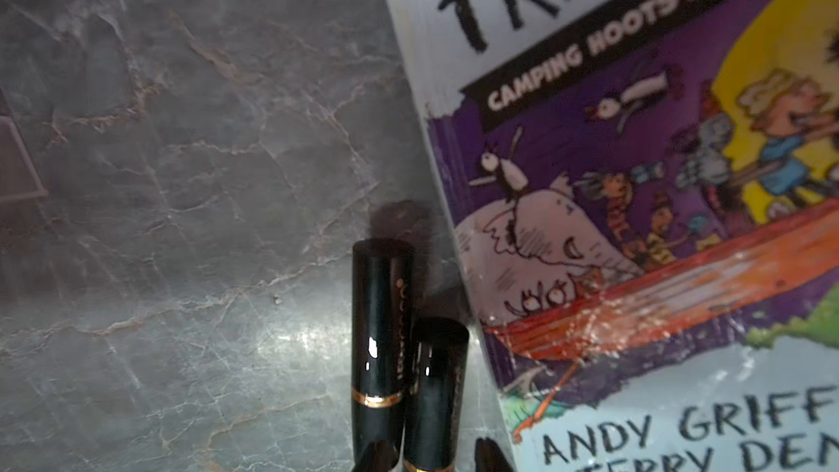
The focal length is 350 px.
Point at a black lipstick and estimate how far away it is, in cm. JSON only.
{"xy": [440, 336], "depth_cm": 11.6}
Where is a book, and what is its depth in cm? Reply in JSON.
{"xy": [675, 120], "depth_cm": 8.0}
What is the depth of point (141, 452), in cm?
15.4
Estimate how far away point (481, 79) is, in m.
0.085
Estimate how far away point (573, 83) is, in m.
0.082
